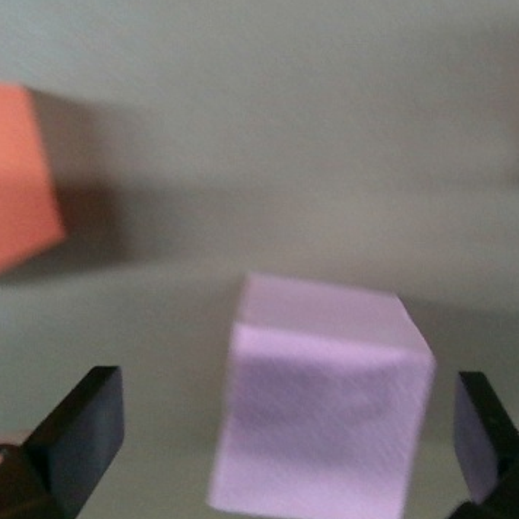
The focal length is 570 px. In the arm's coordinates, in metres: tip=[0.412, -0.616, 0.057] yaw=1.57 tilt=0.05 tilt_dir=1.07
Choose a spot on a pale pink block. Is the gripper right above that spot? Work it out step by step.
Pale pink block: at (321, 403)
Where the gripper would land: (289, 397)
Gap right in the picture ≈ 0.009 m
Gap up in the picture ≈ -0.002 m
Picture right, in the arm's axes = (cos(yaw), sin(yaw)) = (cos(1.57), sin(1.57)) = (0.001, 1.000)
Picture up, in the arm's axes = (-sin(yaw), cos(yaw)) = (-1.000, 0.001)
Move = gap right * picture right + gap up * picture up = 0.009 * (0.001, 1.000) + (-0.002) * (-1.000, 0.001) = (0.002, 0.009) m
Target = tip + move = (0.412, -0.616) + (0.002, 0.009) = (0.414, -0.607) m
Length of the move = sqrt(0.002^2 + 0.009^2) = 0.009 m
Lined up (within 0.02 m)? 0.009 < 0.02, so yes
